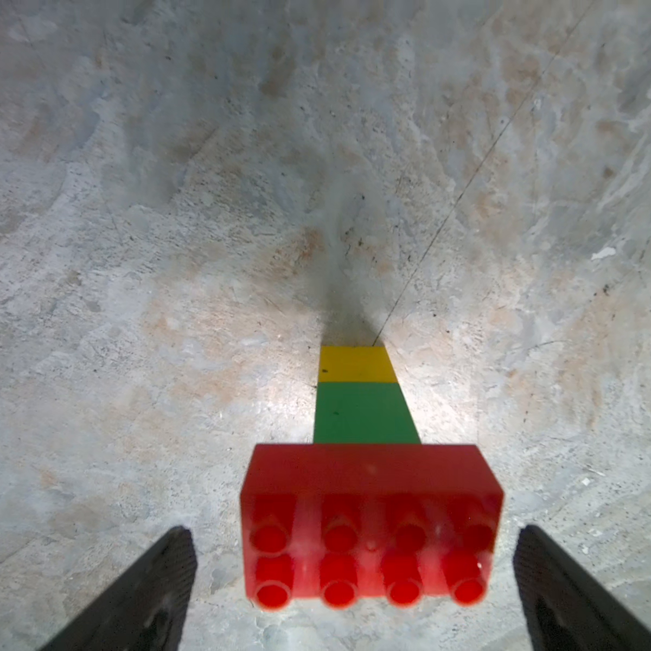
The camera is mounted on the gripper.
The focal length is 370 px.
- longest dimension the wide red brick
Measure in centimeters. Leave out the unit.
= 6.1
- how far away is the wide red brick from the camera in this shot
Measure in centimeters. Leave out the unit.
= 8.7
